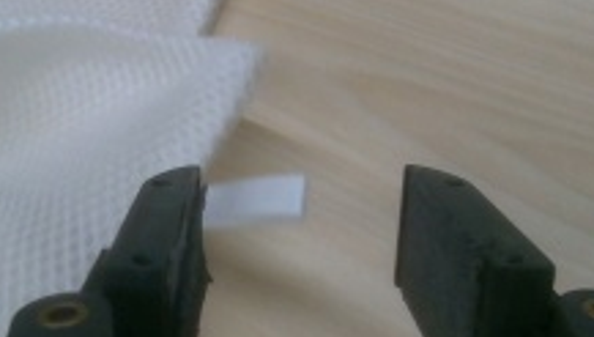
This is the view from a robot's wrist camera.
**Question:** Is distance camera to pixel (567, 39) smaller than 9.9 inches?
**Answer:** Yes

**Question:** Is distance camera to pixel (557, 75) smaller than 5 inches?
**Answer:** No

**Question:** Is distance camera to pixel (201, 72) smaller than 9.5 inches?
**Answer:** Yes

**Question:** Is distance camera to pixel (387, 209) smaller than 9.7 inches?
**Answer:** Yes

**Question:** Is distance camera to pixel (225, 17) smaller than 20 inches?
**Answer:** Yes

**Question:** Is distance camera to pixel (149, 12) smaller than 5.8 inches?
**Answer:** No

